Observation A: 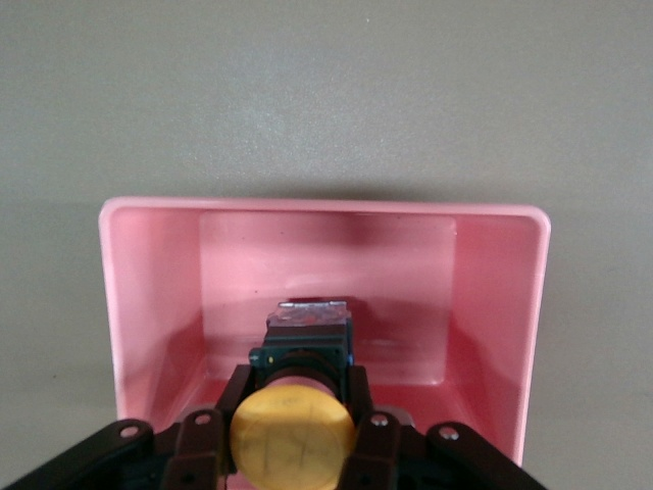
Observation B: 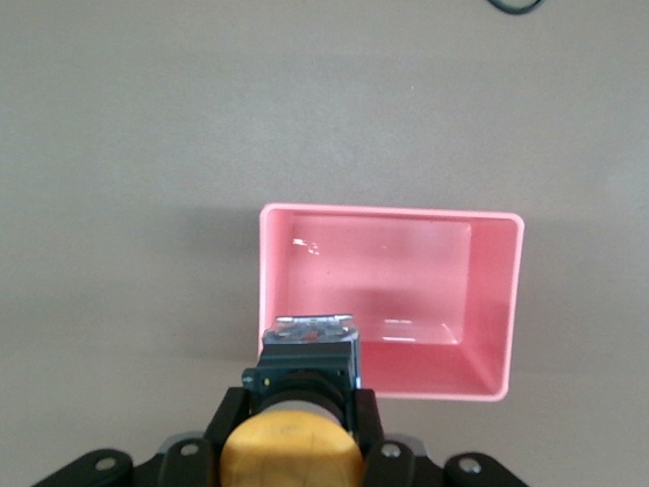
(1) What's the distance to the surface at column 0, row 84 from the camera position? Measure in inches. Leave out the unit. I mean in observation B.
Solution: 12.5
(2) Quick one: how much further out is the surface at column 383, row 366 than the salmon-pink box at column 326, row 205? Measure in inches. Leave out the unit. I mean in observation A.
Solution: 3.1
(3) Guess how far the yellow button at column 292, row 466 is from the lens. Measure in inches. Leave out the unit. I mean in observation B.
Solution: 4.4
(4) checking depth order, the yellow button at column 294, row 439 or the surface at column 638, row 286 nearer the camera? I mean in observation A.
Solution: yellow button at column 294, row 439
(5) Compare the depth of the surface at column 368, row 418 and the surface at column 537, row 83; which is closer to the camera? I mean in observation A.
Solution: surface at column 368, row 418
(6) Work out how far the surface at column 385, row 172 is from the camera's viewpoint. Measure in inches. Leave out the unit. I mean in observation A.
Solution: 7.6
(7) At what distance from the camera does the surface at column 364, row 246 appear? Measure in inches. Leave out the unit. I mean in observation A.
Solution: 7.8
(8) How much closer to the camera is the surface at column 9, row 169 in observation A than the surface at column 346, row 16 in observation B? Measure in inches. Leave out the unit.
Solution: 4.3
